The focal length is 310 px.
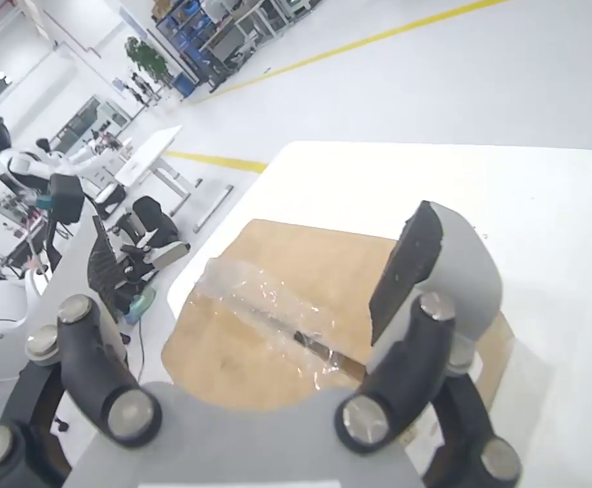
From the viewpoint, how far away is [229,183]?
2.447 meters

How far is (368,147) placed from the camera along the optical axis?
66.9cm

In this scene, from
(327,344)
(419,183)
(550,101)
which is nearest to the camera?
(327,344)

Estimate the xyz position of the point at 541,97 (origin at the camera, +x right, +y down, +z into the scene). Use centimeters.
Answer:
(95.3, -56.1, 120.2)

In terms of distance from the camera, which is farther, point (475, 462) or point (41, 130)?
point (41, 130)

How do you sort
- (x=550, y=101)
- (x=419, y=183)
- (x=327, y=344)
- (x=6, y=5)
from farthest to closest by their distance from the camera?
(x=6, y=5) → (x=550, y=101) → (x=419, y=183) → (x=327, y=344)

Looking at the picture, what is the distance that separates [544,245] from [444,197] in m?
0.147

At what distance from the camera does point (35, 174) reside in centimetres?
164.3

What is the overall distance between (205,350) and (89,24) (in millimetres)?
7902

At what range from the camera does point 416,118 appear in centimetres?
157.4

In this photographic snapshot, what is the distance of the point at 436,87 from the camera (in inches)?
62.88

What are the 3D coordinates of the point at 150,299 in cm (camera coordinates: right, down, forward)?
(-106.0, 41.4, 215.2)

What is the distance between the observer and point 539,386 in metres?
0.316

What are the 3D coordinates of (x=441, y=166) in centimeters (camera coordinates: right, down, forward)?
(23.5, -12.5, 52.3)

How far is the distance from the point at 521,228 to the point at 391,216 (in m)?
0.181

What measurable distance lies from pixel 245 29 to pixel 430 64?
4.265m

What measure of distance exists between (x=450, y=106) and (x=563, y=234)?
134.2 cm

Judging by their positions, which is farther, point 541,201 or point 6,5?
point 6,5

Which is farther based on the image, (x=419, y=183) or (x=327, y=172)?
(x=327, y=172)

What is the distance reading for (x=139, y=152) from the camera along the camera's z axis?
7.848ft

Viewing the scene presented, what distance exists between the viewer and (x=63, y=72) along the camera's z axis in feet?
17.715

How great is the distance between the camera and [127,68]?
18.665 ft

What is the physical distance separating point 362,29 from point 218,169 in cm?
180.5
